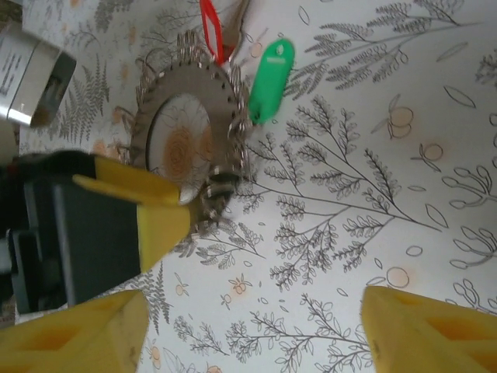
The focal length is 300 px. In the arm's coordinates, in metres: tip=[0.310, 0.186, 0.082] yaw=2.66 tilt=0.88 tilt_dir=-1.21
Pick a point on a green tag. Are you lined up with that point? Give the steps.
Green tag: at (272, 70)
Where the gripper would land, going straight down: (350, 269)
Gap right in the picture ≈ -0.036 m
Gap up in the picture ≈ 0.108 m
Picture right, in the arm's axes = (cos(yaw), sin(yaw)) = (cos(2.66), sin(2.66)) = (-0.886, 0.463)
Picture up, in the arm's axes = (-sin(yaw), cos(yaw)) = (-0.463, -0.886)
Move = gap right * picture right + gap up * picture up = -0.036 * (-0.886, 0.463) + 0.108 * (-0.463, -0.886) = (-0.018, -0.112) m
Goal = tip + move = (0.310, 0.186) + (-0.018, -0.112) = (0.292, 0.074) m
Length of the move = sqrt((-0.018)^2 + (-0.112)^2) = 0.113 m
Lined up (within 0.02 m)? 0.113 >= 0.02, so no
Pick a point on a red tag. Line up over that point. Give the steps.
Red tag: at (210, 32)
Where the gripper would land, going straight down: (350, 269)
Gap right in the picture ≈ -0.079 m
Gap up in the picture ≈ 0.146 m
Picture right, in the arm's axes = (cos(yaw), sin(yaw)) = (cos(2.66), sin(2.66)) = (-0.886, 0.463)
Picture up, in the arm's axes = (-sin(yaw), cos(yaw)) = (-0.463, -0.886)
Move = gap right * picture right + gap up * picture up = -0.079 * (-0.886, 0.463) + 0.146 * (-0.463, -0.886) = (0.002, -0.166) m
Goal = tip + move = (0.310, 0.186) + (0.002, -0.166) = (0.312, 0.020) m
Length of the move = sqrt(0.002^2 + (-0.166)^2) = 0.166 m
Lined up to begin with (within 0.02 m)? 0.166 >= 0.02, so no
